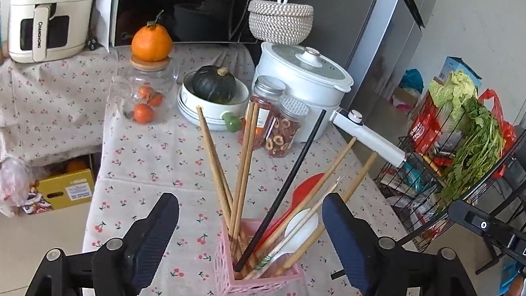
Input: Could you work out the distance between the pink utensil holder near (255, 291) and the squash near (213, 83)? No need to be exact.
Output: 39 centimetres
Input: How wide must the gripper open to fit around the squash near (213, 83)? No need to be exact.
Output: 10 centimetres
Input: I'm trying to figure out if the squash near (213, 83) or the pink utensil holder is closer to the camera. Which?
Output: The pink utensil holder
